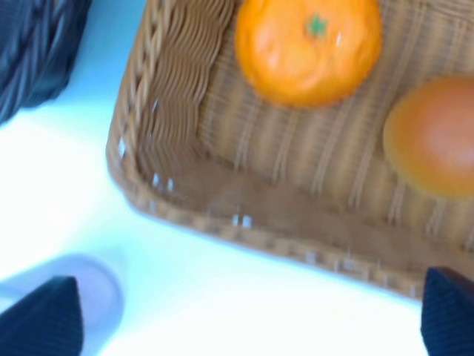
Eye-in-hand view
**Question:** To aim at the orange at (306, 52), where should the TCP go, across and up or down in cm?
**Answer:** 3.4 centimeters to the right, 4.6 centimeters up

**Question:** Tell me which way, left or right, the TCP should go for the tan basket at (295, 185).
**Answer:** Right

**Question:** How far away does the orange at (306, 52) sit from the point where this was shot in cm?
**Answer:** About 23.8 centimeters

**Question:** Along the direction of approach, how far does the tan basket lie ahead of the tips in cm?
**Answer:** About 16.8 centimeters

